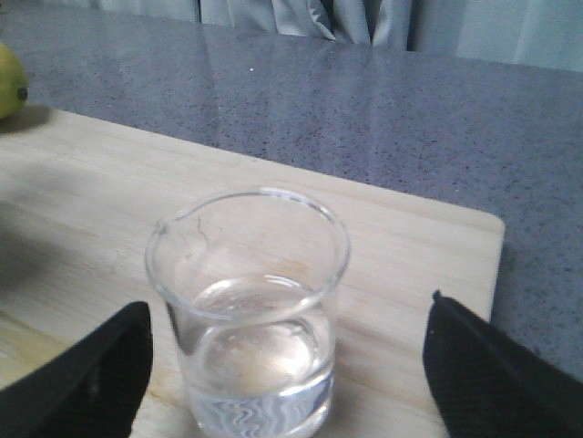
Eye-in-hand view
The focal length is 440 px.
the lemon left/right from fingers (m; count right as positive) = -0.18
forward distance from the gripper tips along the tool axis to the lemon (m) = 0.20
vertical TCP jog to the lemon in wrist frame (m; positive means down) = -0.05
